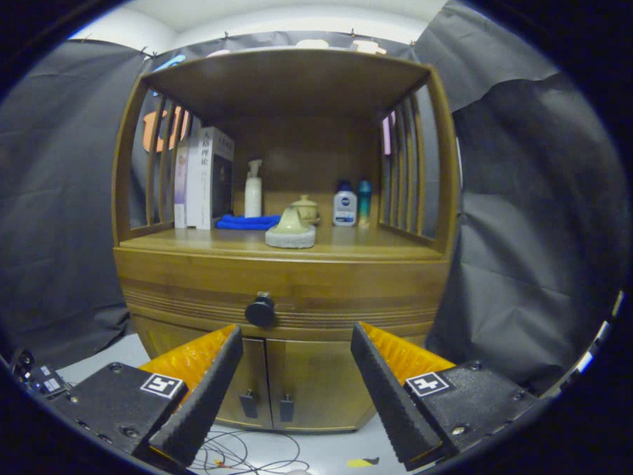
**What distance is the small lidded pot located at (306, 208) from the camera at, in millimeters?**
558 mm.

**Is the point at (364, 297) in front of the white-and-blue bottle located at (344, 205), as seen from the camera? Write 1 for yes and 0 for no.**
1

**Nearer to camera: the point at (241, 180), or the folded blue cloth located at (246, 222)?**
The folded blue cloth located at (246, 222).

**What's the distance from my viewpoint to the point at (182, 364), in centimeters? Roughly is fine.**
8 cm.

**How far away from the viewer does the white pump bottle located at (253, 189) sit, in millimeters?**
571 mm.

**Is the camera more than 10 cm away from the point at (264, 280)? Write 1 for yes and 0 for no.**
1

